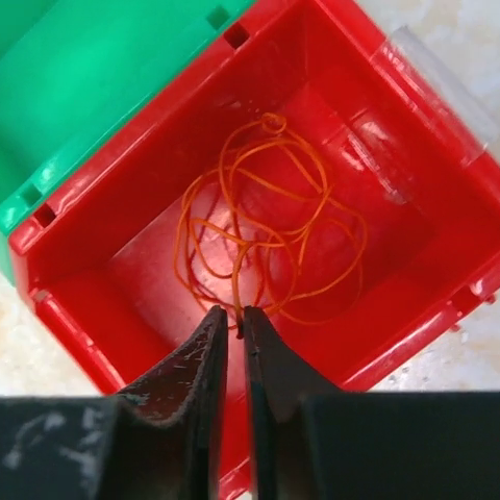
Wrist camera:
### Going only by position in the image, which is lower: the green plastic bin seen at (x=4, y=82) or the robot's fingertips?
The robot's fingertips

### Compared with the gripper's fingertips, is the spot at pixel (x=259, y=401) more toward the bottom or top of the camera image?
Bottom

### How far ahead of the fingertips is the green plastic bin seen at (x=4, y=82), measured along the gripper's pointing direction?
14.3 cm

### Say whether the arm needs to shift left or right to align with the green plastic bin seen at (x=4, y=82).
Left

